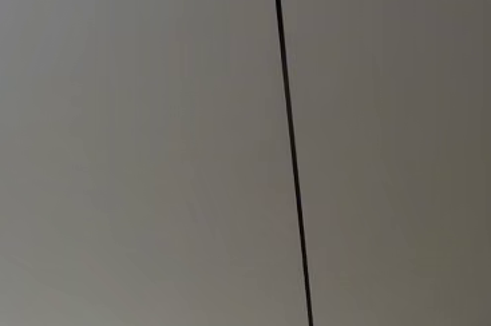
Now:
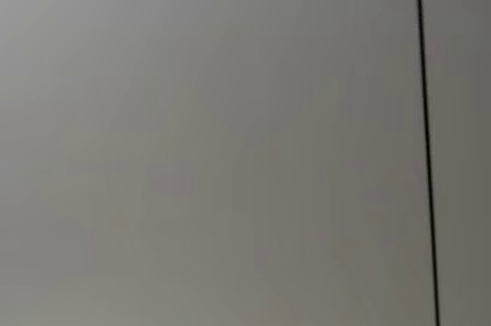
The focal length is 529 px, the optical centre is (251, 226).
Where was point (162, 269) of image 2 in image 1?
[4, 232]
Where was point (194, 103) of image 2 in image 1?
[24, 35]
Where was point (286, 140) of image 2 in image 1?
[137, 77]
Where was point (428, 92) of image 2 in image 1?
[286, 21]
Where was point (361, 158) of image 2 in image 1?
[220, 94]
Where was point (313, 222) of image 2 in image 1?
[173, 168]
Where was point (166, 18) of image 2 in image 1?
out of view
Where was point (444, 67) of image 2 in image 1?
out of view
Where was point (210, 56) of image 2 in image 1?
out of view
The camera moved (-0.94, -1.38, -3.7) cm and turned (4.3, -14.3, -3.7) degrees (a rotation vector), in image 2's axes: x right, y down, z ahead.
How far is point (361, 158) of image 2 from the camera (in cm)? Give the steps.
Match in image 1: (220, 94)
Lens distortion: small
Corrected for the turn = (220, 94) rotated by (-4.3, 14.3, 3.7) degrees = (360, 136)
Disparity in y = 136 - 158 = -22 px
Pixels from centre = 136 - 226 = -90 px
Depth = (focal length * move down - pixels from centre * move ahead) / disparity = (529 * (-1.38) - (-90) * (-3.7)) / (-22) = (-730.02 - 333) / (-22) = -1063.02 / (-22) = 48.3 cm
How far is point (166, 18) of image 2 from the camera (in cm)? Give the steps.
Match in image 1: out of view, so can't triangulate
Depth ≈ 50.4 cm
